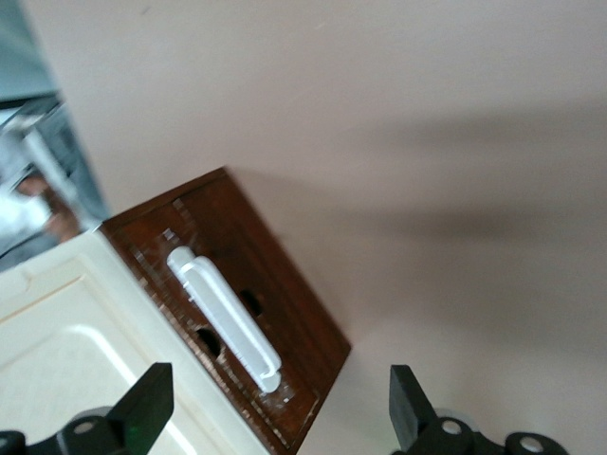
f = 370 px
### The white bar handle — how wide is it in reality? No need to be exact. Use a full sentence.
The true width of the white bar handle is 4 centimeters.

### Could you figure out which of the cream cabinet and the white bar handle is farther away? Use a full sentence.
When the cream cabinet and the white bar handle are compared by camera distance, the farther is the white bar handle.

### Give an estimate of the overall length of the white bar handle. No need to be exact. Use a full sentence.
In real life, the white bar handle is about 21 centimeters long.

